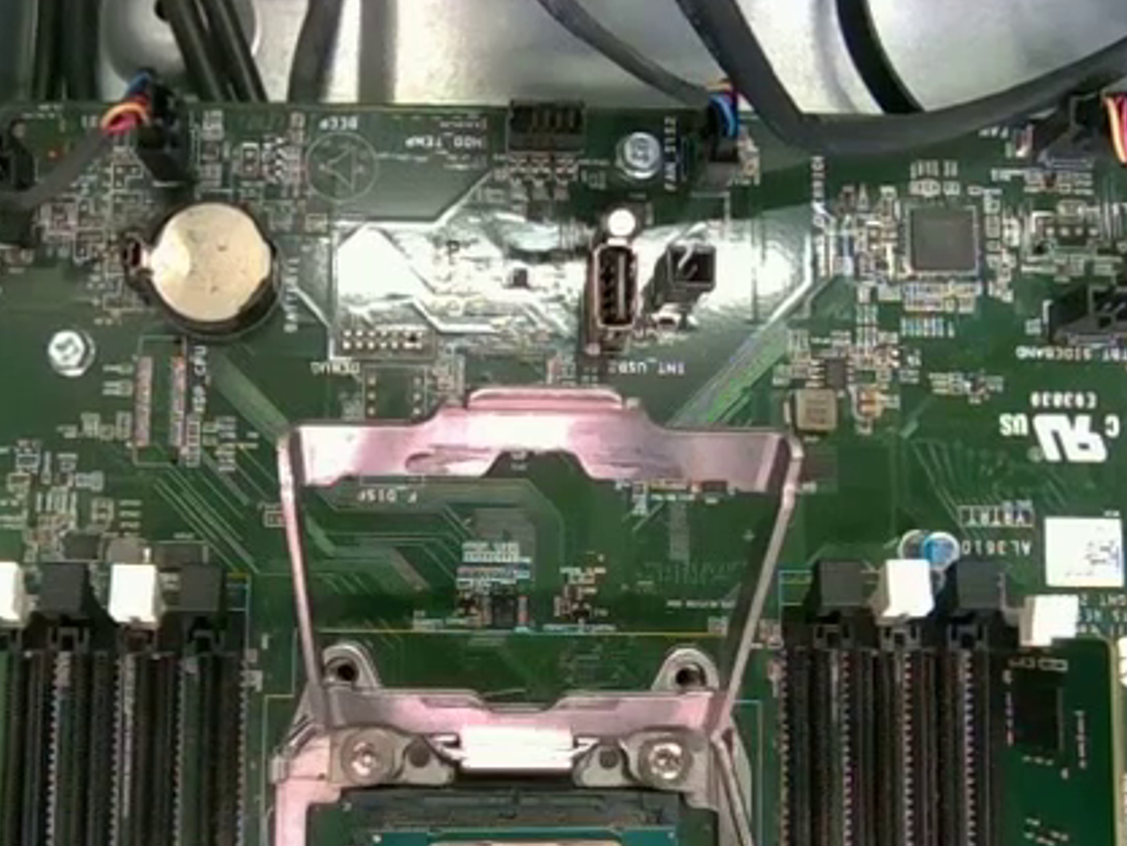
how wide the sticker seen at column 1085, row 547 is in metres? -> approximately 0.013 metres
Depth reading at the sticker seen at column 1085, row 547 in metres? -> approximately 0.177 metres
